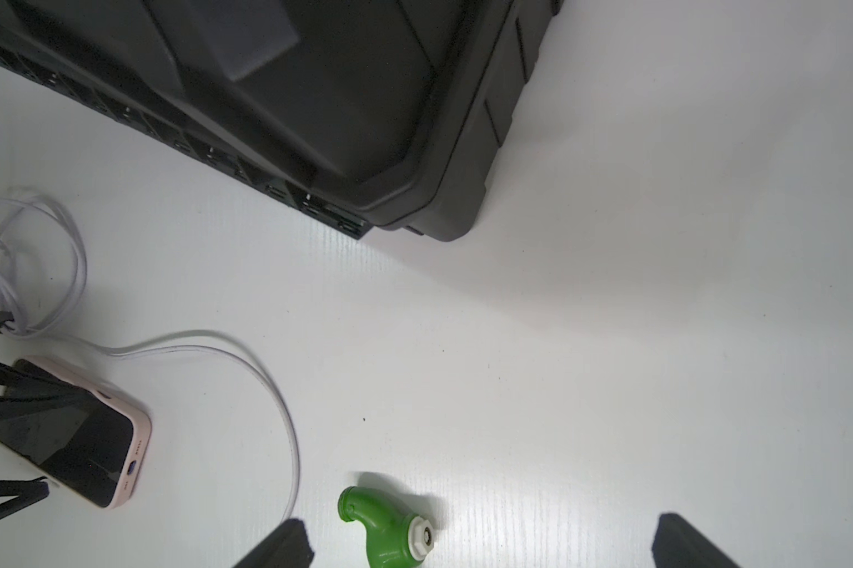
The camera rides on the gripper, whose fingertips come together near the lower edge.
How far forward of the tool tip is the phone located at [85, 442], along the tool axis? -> 16.9 centimetres
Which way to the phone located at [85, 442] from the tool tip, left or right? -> Left
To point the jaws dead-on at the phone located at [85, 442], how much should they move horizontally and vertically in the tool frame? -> 32.4 centimetres left / 12.7 centimetres down
